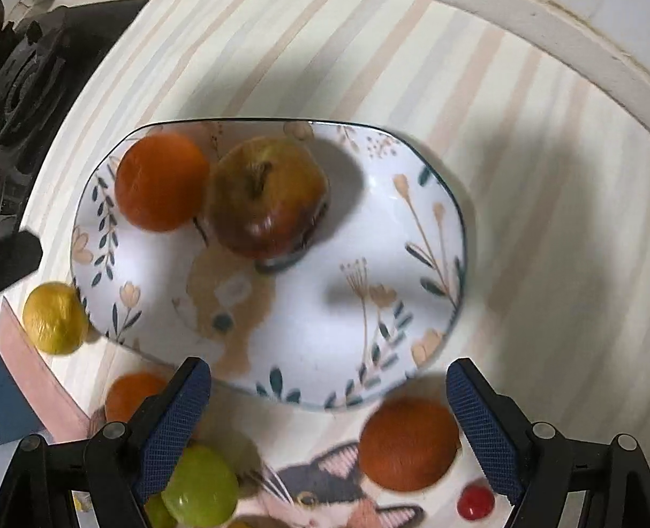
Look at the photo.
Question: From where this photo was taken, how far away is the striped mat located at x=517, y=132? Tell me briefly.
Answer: 18.4 centimeters, roughly.

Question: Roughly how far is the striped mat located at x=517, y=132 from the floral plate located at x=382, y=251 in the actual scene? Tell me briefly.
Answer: About 12.8 centimeters apart.

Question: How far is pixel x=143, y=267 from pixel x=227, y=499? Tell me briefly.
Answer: Looks like 17.0 centimeters.

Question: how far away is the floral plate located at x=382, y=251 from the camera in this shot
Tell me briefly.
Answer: Close to 18.6 centimeters.

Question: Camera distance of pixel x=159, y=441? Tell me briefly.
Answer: Pixel x=159, y=441 sits about 7.2 centimeters away.

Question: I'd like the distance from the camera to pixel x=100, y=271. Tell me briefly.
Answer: The camera is 21.5 centimeters from pixel x=100, y=271.

